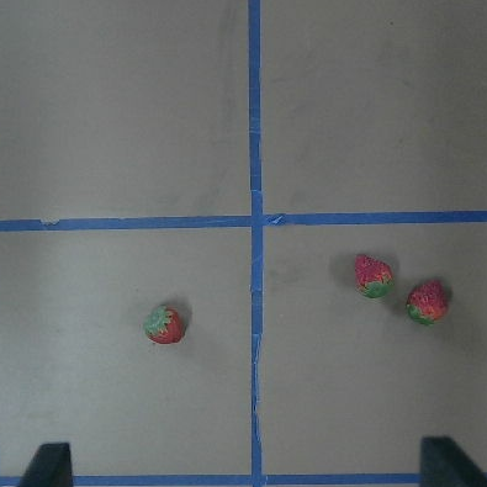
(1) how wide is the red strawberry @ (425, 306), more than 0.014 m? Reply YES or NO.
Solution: YES
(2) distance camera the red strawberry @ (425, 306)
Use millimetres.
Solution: around 470 mm
